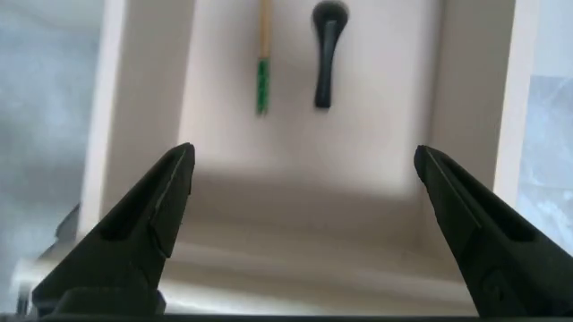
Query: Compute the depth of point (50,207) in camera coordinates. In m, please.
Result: It's roughly 0.881 meters from the lens.
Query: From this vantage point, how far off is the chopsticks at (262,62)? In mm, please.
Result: Estimated at 410 millimeters.
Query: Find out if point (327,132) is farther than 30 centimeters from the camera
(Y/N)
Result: Y
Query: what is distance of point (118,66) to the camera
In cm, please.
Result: Looks like 26.9 centimeters.
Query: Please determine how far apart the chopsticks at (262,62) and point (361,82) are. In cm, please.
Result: Best guess: 14.2 centimeters.
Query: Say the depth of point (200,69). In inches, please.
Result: 16.4 inches, roughly.
